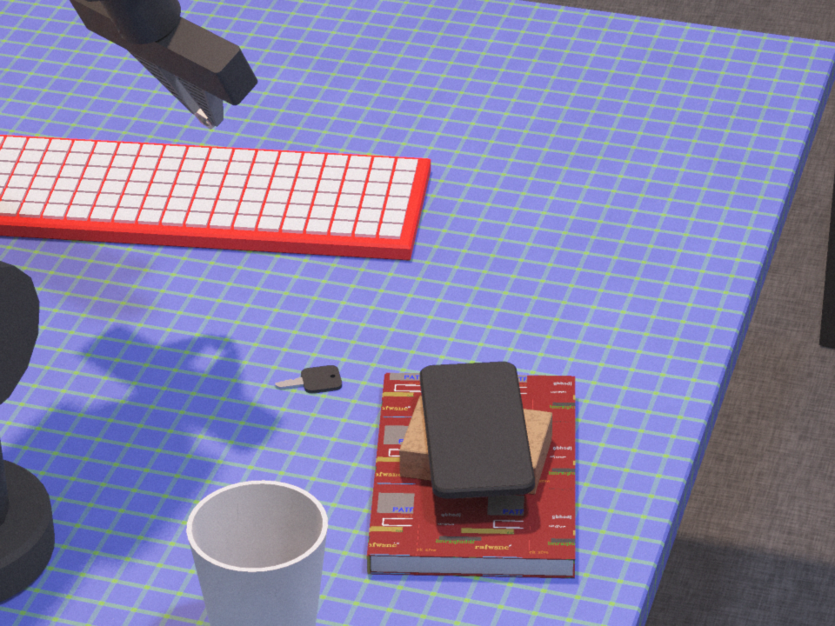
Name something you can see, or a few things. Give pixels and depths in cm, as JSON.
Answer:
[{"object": "key", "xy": [315, 380], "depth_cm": 194.7}]

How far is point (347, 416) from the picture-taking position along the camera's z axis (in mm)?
1917

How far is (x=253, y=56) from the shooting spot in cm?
233.4

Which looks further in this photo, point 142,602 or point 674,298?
point 674,298

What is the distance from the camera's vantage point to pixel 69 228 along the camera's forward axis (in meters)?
2.10

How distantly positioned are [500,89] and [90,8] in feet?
1.70

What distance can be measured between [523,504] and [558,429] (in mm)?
86

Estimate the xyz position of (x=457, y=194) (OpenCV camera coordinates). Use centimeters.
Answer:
(3.2, -9.5, 215.1)

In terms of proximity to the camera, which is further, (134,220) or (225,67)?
(134,220)

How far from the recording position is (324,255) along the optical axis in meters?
2.08

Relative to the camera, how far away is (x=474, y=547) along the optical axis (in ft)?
5.81

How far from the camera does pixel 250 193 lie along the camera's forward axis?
2.12 meters

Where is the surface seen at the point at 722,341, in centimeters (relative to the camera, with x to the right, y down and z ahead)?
(22.5, 2.1, 198.4)

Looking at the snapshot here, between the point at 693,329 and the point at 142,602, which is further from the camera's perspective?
the point at 693,329

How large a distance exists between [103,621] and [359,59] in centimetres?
73.6

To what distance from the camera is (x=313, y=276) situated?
2059 mm

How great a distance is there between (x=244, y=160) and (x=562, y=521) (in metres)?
0.51

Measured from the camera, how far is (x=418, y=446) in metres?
1.82
